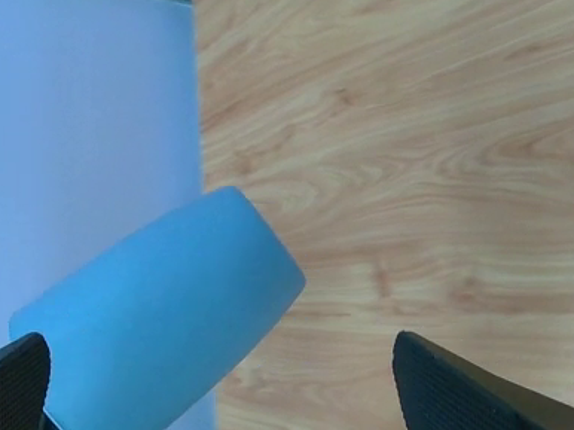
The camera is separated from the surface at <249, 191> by 28 in.
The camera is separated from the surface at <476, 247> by 18 in.
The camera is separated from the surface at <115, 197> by 31 in.
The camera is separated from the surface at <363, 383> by 22 in.
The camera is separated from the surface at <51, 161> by 29 in.
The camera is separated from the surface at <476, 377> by 4 in.
